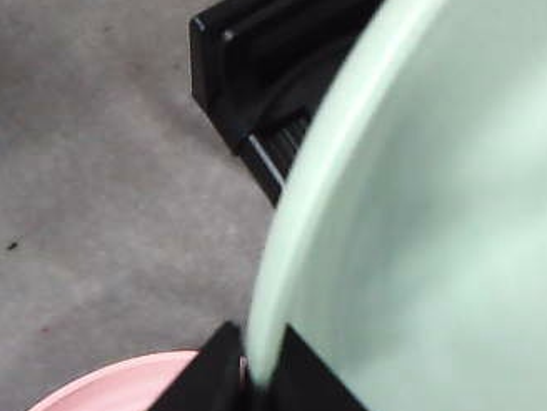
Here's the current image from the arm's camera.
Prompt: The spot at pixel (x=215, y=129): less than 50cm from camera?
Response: Yes

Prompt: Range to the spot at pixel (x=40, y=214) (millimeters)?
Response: 366mm

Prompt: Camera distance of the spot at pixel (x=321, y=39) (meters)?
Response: 0.36m

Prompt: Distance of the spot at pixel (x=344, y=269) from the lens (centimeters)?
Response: 13cm

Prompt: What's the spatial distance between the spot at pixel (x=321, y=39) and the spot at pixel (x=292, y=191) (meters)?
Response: 0.27m

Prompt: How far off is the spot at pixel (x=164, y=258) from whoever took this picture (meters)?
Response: 0.36m

